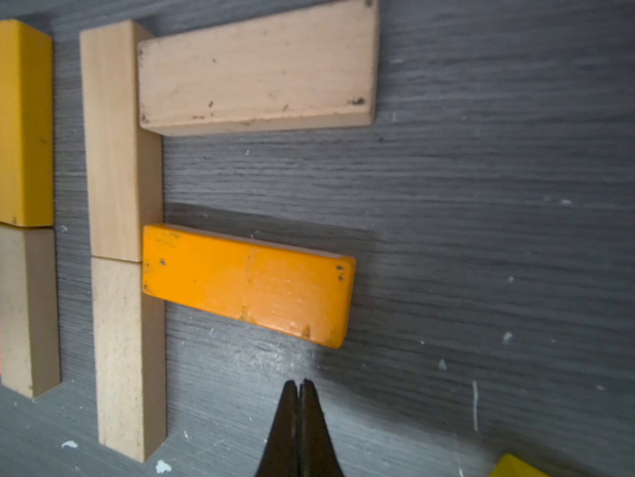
Operator: Less than 2 inches from the camera: is that where point 222,367 is? (Y/N)
Robot: N
Operator: How far is point 370,133 located from point 240,109 in inches?
Robot: about 1.8 inches
Operator: Estimate depth: point 240,109. Give it in inches.
Robot: about 3.5 inches
Operator: Estimate depth: point 74,227. Give it in inches.
Robot: about 5.5 inches
Operator: Please tell me the depth of point 253,198 as seen from the camera. Give it in inches.
Robot: about 4.2 inches
Operator: what depth is point 127,240 at
Give it in inches.
Robot: about 4.3 inches
Operator: depth of point 413,121
Give it in inches.
Robot: about 3.5 inches
